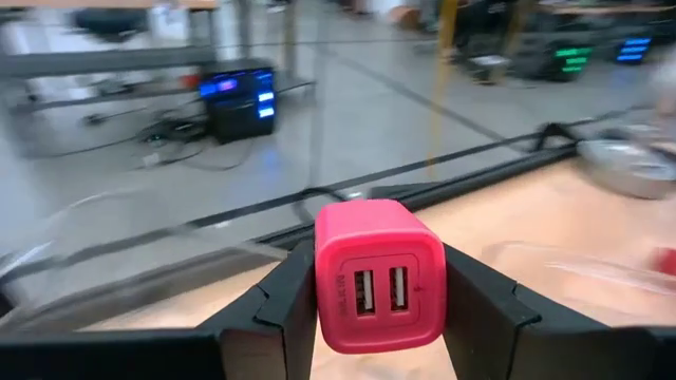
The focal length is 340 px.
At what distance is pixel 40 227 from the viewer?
1527mm

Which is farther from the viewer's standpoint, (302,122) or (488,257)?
(302,122)

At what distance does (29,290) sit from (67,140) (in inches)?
97.99

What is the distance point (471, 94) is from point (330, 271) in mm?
3857

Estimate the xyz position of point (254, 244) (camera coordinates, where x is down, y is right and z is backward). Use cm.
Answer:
(4.8, -8.3, -32.7)

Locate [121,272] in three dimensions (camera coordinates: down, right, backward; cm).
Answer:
(6.6, -18.3, -28.3)

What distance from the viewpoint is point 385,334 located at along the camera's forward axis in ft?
0.281

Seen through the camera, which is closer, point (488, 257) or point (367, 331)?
point (367, 331)

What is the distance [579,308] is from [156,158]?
2224mm

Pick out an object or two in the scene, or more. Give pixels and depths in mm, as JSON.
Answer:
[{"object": "red cube", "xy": [377, 276], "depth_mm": 84}]

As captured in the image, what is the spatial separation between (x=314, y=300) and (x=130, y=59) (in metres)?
2.463

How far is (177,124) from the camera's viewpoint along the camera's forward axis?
2282mm

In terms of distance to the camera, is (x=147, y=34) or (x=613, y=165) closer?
(x=613, y=165)

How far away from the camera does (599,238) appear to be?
402 millimetres

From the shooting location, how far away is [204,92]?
2.061 metres

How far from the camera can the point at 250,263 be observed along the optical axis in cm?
32.3

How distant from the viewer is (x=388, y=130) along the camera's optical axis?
2.635 m

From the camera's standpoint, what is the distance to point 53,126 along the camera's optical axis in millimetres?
2333
